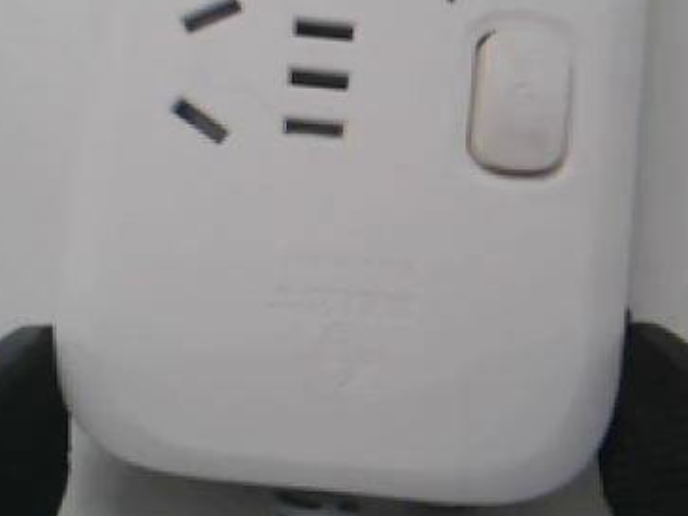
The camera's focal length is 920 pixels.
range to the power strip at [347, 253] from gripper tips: 0.025 metres
